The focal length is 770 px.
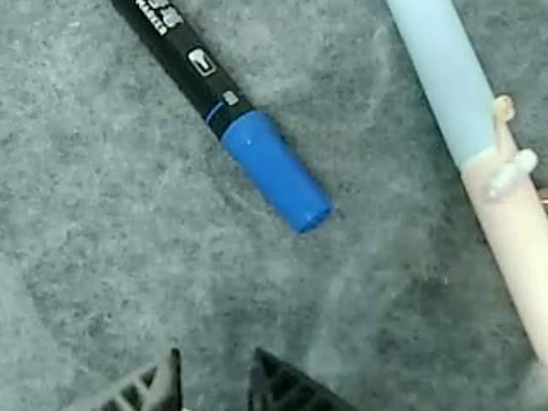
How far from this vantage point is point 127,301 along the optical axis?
167 mm

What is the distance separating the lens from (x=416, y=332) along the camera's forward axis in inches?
6.51

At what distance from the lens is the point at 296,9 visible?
0.615 feet

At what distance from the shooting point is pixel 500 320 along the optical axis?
166mm

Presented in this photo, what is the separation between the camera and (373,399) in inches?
6.35

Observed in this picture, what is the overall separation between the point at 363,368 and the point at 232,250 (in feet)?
0.126

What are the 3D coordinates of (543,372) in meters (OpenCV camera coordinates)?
(0.057, 0.035, 0.163)

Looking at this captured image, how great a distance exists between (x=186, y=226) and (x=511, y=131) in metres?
0.077

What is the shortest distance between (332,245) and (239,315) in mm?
26

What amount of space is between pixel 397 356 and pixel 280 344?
0.025 m

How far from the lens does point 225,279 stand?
0.552ft

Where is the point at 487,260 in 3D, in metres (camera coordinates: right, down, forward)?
(0.047, 0.012, 0.170)

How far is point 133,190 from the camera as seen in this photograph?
174 mm

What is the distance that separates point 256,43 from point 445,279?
0.227 feet

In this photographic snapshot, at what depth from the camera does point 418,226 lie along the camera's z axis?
173 mm

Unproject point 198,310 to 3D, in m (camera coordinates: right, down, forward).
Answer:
(-0.016, 0.023, 0.166)

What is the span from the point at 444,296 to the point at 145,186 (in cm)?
7.0

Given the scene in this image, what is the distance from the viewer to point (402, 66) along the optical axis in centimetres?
18.4
